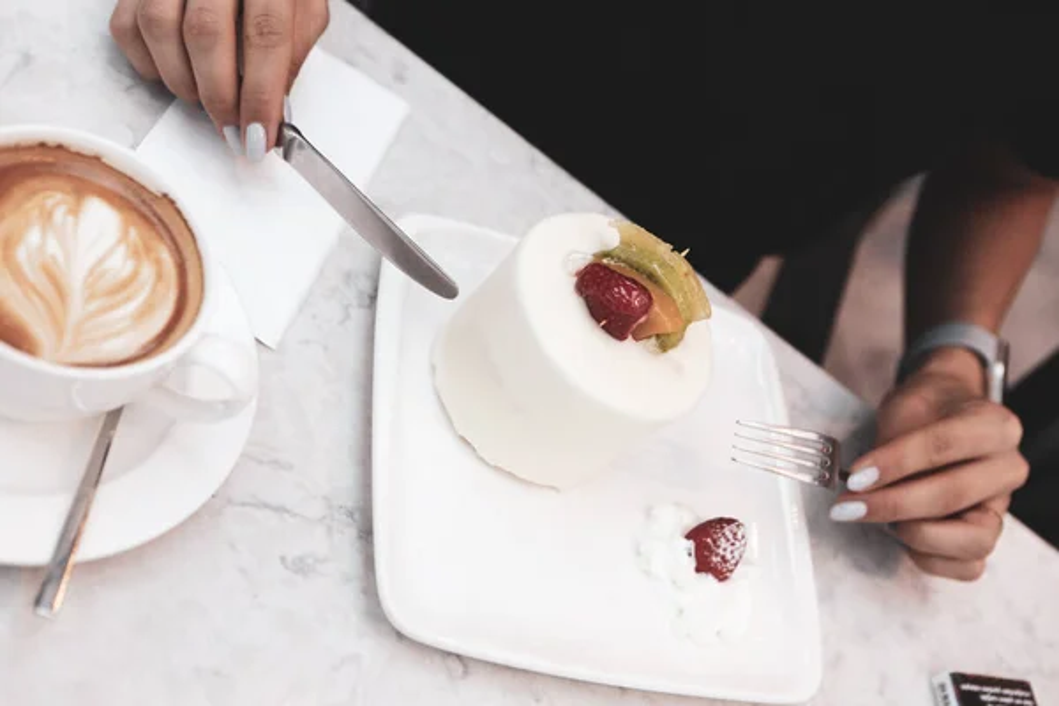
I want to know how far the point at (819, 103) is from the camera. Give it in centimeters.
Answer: 84.1
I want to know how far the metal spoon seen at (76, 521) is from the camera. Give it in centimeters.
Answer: 53.5
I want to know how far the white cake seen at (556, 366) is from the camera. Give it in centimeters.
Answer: 61.9
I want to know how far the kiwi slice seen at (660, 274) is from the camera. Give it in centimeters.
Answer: 62.9
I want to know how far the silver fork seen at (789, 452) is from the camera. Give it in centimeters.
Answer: 71.8
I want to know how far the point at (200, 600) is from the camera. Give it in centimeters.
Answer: 58.6
